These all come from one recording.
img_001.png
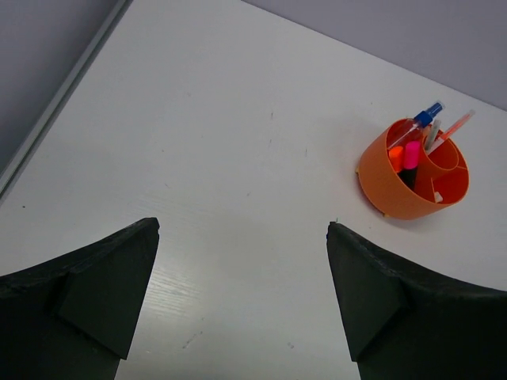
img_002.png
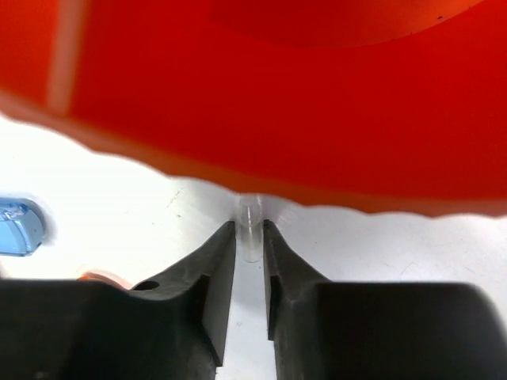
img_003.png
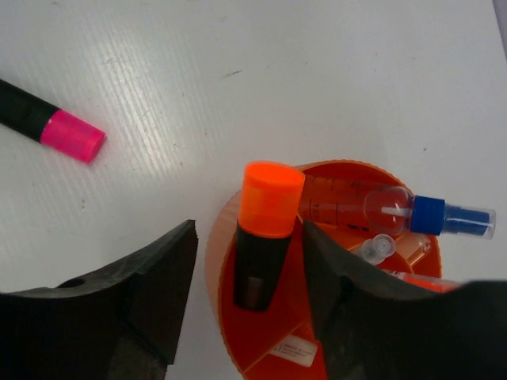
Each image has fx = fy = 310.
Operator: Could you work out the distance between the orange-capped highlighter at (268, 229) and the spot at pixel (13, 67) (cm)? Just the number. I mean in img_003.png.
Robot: 21.3
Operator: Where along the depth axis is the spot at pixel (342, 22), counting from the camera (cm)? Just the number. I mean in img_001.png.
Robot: 64.2
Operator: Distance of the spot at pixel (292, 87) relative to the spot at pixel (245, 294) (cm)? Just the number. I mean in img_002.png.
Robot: 11.8
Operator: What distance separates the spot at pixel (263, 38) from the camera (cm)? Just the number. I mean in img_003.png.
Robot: 26.4
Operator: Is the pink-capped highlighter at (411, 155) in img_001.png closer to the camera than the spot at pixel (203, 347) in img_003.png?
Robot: No.
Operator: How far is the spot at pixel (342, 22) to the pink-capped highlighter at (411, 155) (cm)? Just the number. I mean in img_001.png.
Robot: 37.5
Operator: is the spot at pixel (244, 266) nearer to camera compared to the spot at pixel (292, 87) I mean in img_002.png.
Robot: No.
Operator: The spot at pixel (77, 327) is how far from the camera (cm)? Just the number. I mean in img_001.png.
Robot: 8.3
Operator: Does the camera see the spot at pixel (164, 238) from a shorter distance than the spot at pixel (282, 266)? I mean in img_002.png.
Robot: No.
